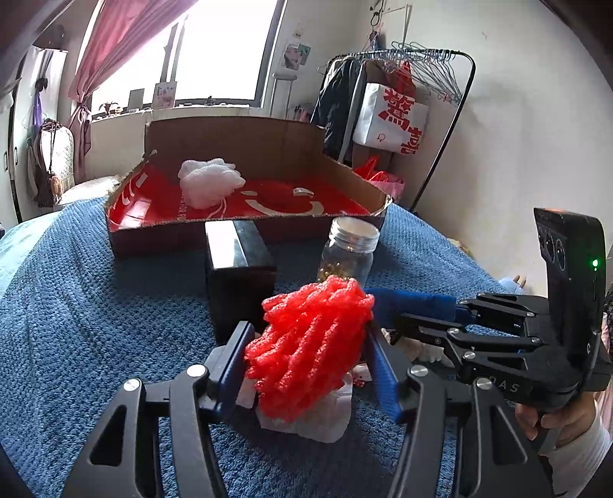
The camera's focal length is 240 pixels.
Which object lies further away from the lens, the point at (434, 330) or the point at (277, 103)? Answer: The point at (277, 103)
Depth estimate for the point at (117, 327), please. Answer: 14.0 cm
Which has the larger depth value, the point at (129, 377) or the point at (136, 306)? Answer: The point at (136, 306)
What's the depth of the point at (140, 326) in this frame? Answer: 15.0 cm
